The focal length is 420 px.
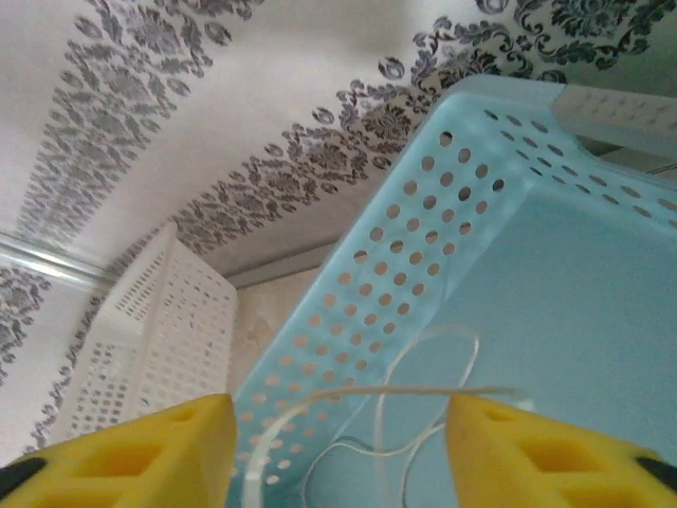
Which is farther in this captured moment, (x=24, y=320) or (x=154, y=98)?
(x=24, y=320)

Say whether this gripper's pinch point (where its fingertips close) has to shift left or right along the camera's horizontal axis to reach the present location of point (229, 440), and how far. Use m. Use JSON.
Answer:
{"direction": "left", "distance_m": 0.024}

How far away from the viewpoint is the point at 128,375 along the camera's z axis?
0.551 metres

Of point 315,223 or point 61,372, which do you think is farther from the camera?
point 61,372

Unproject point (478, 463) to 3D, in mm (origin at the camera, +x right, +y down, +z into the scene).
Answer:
(25, 37, 75)

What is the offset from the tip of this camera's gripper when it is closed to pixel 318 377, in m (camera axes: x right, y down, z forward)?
(-0.013, 0.037, 0.160)

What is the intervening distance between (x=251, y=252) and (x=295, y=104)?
0.885 ft

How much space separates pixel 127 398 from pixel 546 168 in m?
0.323

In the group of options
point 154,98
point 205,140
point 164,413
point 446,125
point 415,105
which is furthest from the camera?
point 205,140

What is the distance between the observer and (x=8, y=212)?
0.544m

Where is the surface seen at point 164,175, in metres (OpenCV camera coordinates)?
(-0.160, -0.076, 0.379)

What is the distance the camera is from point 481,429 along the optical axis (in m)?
0.074

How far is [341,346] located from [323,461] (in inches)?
3.48

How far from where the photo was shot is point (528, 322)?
20.8cm

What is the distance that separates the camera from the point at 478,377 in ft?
0.712

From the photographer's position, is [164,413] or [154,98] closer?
[164,413]

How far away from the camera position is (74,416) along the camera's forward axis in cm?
49.5

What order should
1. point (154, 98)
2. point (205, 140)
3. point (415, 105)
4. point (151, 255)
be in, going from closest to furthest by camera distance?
point (415, 105) < point (154, 98) < point (205, 140) < point (151, 255)

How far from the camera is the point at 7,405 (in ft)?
2.010

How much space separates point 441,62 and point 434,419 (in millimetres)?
190

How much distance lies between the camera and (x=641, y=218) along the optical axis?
178 mm

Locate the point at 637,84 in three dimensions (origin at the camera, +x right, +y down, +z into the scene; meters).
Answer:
(0.145, -0.084, 0.199)

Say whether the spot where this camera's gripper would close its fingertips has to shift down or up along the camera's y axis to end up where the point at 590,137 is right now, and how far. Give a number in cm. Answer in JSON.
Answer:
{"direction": "up", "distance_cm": 8.2}

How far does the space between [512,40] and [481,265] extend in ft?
0.384

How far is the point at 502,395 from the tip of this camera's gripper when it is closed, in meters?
0.139

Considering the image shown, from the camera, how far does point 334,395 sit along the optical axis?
0.870 feet

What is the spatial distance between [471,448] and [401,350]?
0.187 m
